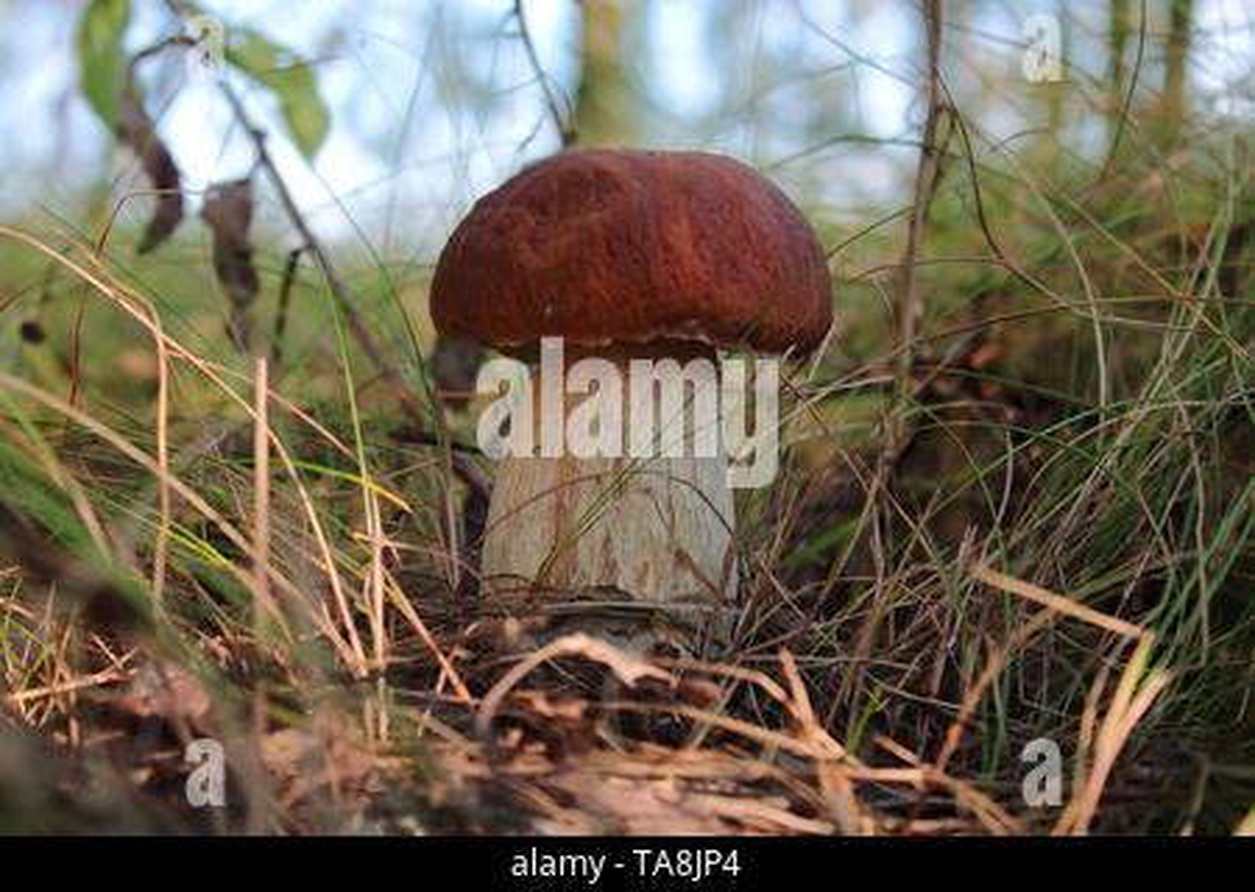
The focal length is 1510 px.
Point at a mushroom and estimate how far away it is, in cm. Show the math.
Location: (628, 310)
Opposite edges: (601, 589), (651, 154)
Span in pixels = √((651 − 601)² + (589 − 154)²) = 438 px
Physical span ≈ 11.2 cm
Depth = focal length × physical span / span in pixels = 1510 × 11.2 / 438 = 38.6 cm
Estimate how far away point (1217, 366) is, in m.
0.41
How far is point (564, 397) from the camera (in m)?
0.42
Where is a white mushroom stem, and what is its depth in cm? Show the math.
Location: (620, 494)
Opposite edges: (595, 597), (656, 347)
Span in pixels = √((656 − 595)² + (597 − 347)²) = 257 px
Physical span ≈ 7.1 cm
Depth = focal length × physical span / span in pixels = 1510 × 7.1 / 257 = 41.7 cm
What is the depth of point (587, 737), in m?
0.32
